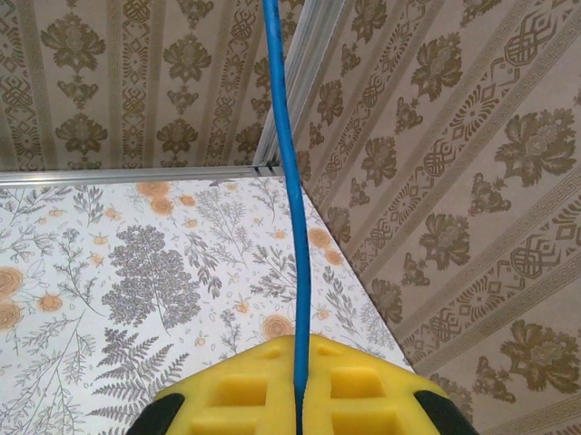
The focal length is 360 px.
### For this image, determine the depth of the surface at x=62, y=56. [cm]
44

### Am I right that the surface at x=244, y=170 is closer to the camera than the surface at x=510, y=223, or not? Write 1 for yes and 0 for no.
0

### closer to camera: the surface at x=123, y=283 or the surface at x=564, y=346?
surface at x=564, y=346

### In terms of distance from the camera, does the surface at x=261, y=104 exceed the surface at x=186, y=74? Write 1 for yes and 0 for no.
1

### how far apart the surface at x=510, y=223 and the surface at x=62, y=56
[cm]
56

